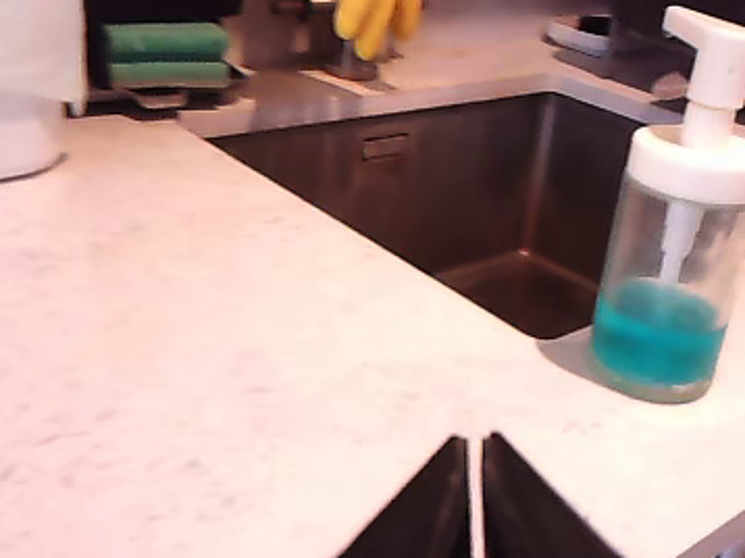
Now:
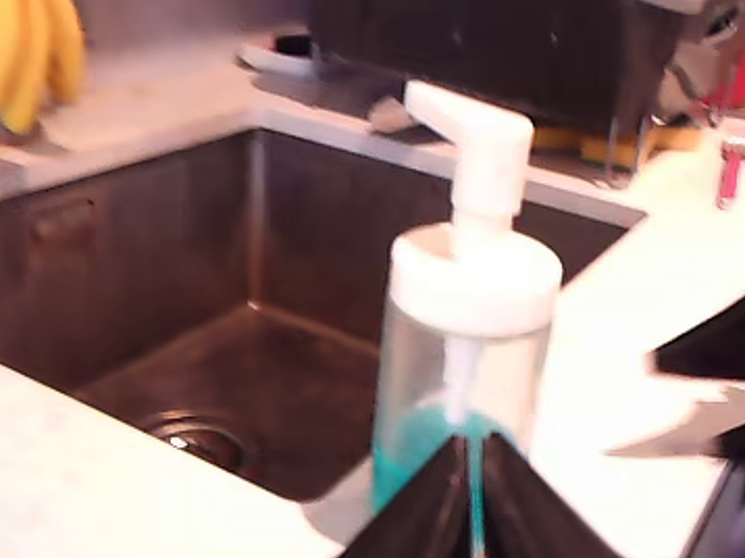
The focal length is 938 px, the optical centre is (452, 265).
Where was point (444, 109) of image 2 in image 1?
[692, 21]
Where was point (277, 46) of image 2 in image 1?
[581, 25]
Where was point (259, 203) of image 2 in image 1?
[543, 160]
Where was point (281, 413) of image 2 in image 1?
hidden
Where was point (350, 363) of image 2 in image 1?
hidden
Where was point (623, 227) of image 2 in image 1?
out of view
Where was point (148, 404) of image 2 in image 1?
hidden
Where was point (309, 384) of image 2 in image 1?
[563, 322]
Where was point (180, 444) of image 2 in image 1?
hidden
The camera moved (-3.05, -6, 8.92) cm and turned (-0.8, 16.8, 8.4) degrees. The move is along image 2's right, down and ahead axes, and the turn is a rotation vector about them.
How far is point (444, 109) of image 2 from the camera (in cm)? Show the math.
In image 1: (692, 21)
Lens distortion: small
With the camera's turn undone = (692, 21) rotated by (0.8, -16.8, -8.4) degrees = (375, 1)
Shift in y = 1 - 109 = -108 px
Pixels from centre = 1 - 265 = -264 px
Depth = (focal length * move down - pixels from centre * move ahead) / shift = (938 * (-6) - (-264) * 8.92) / (-108) = (-5628 - (-2354.88)) / (-108) = -3273.12 / (-108) = 30.3 cm
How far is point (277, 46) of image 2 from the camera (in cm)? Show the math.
In image 1: (581, 25)
Lens distortion: small
With the camera's turn undone = (581, 25) rotated by (0.8, -16.8, -8.4) degrees = (267, 13)
Shift in y = 13 - 46 = -33 px
Pixels from centre = 13 - 265 = -252 px
Depth = (focal length * move down - pixels from centre * move ahead) / shift = (938 * (-6) - (-252) * 8.92) / (-33) = (-5628 - (-2247.84)) / (-33) = -3380.16 / (-33) = 102.4 cm
